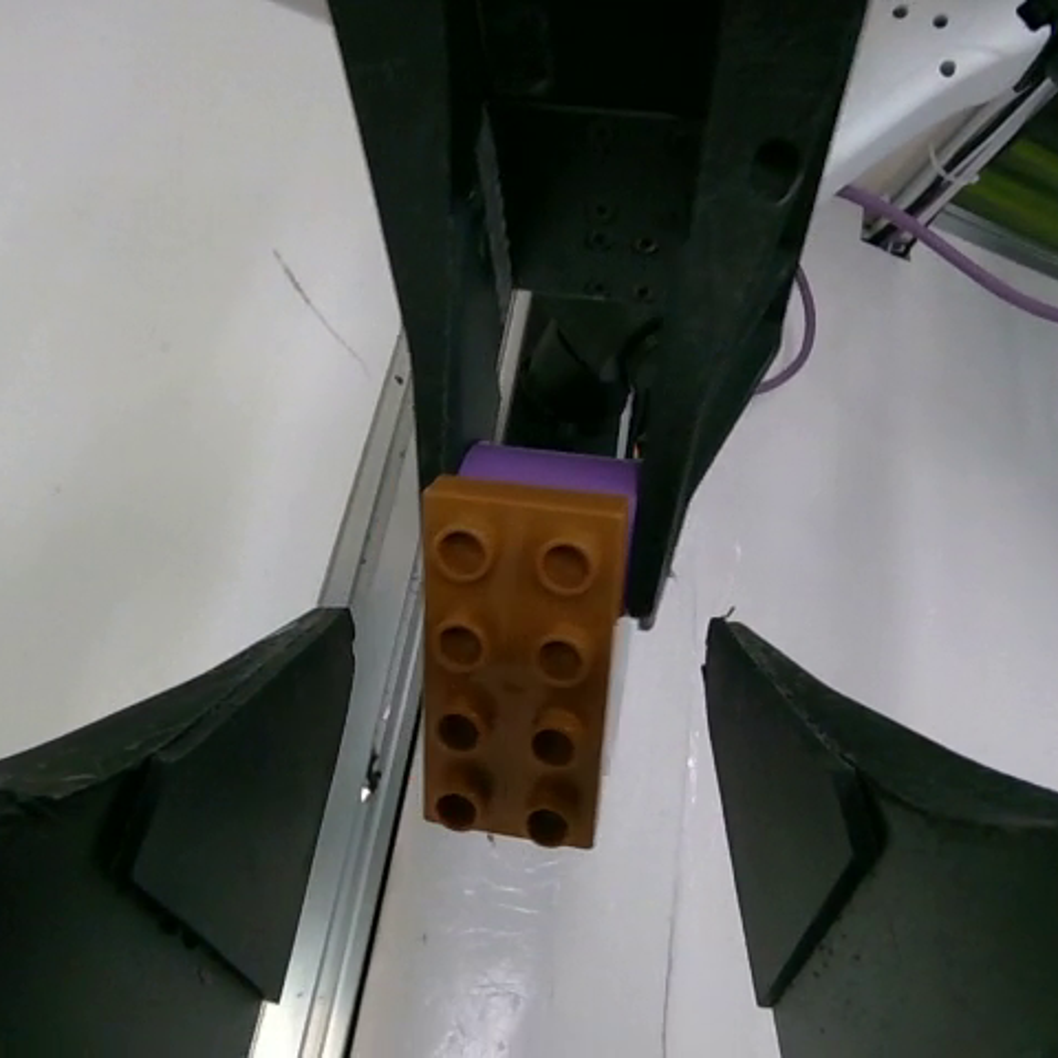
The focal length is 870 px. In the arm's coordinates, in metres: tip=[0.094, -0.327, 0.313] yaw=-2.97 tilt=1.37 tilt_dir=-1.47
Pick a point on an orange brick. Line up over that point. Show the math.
Orange brick: pixel (525, 563)
Spot straight below the gripper: (522, 633)
Error right in the image ≈ -0.005 m
Error up in the image ≈ 0.005 m
Image right, in the arm's axes = (cos(yaw), sin(yaw)) = (cos(-2.97), sin(-2.97)) = (-0.985, -0.171)
Image up, in the arm's axes = (-sin(yaw), cos(yaw)) = (0.171, -0.985)
Move = error right · image right + error up · image up = -0.005 · (-0.985, -0.171) + 0.005 · (0.171, -0.985) = (0.006, -0.004) m
New position = tip + move = (0.094, -0.327) + (0.006, -0.004) = (0.100, -0.331) m
Distance to move = √(0.006² + (-0.004)²) = 0.007 m
Lined up before the move (within 0.02 m)? 0.007 < 0.02, so yes
